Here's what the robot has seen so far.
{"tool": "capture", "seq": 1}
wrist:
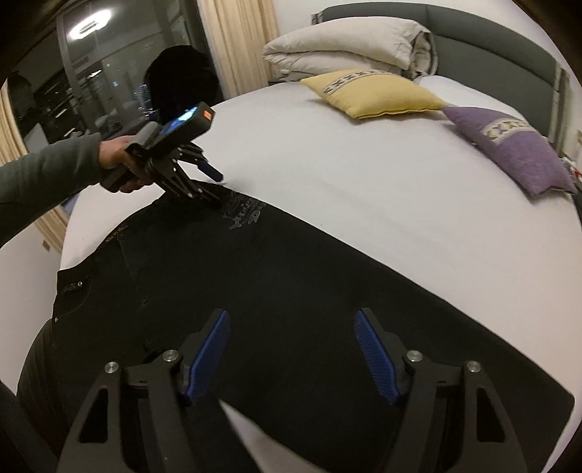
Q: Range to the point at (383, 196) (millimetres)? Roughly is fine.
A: 347 millimetres
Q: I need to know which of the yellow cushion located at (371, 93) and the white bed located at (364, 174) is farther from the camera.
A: The yellow cushion
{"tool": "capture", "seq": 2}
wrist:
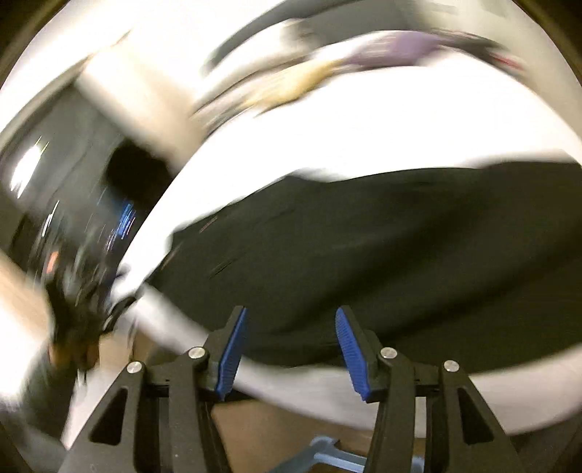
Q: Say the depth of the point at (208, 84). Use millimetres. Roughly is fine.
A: 1160 millimetres
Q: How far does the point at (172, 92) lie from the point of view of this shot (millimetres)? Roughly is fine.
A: 1394 millimetres
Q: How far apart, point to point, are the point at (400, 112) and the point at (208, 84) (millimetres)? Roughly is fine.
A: 1393 millimetres
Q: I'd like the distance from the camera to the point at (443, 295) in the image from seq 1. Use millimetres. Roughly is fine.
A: 223 millimetres
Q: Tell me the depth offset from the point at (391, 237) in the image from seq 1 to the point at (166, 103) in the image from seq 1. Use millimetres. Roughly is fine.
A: 865 millimetres
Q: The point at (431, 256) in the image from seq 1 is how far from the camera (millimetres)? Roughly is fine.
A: 261 millimetres
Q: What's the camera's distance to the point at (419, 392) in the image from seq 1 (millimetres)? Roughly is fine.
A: 51 millimetres
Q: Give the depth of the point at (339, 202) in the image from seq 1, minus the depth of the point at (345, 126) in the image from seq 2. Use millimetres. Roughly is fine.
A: -106 millimetres
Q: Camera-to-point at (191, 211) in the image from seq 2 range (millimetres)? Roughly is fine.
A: 654 millimetres
